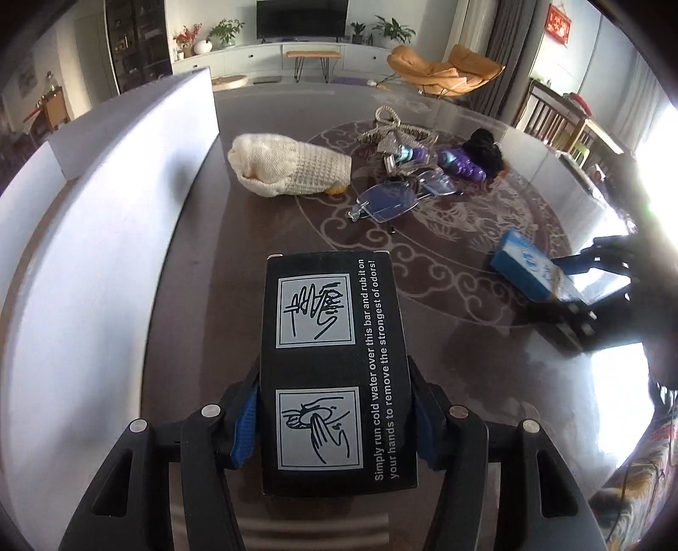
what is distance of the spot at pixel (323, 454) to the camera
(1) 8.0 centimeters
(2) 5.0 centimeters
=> 1
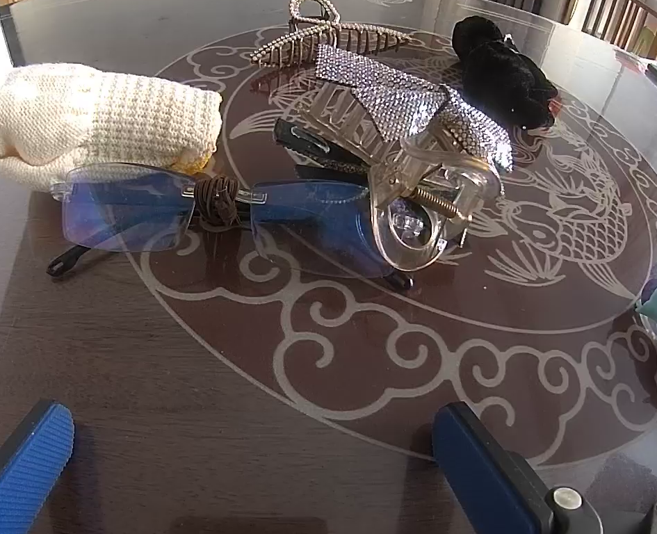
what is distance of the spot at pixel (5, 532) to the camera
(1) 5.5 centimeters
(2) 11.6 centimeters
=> 1
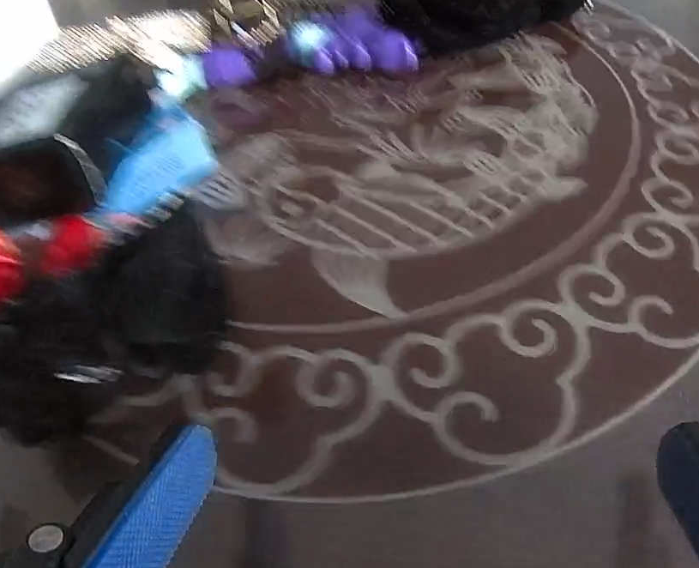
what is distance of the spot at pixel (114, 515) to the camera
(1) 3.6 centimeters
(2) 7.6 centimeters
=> 2
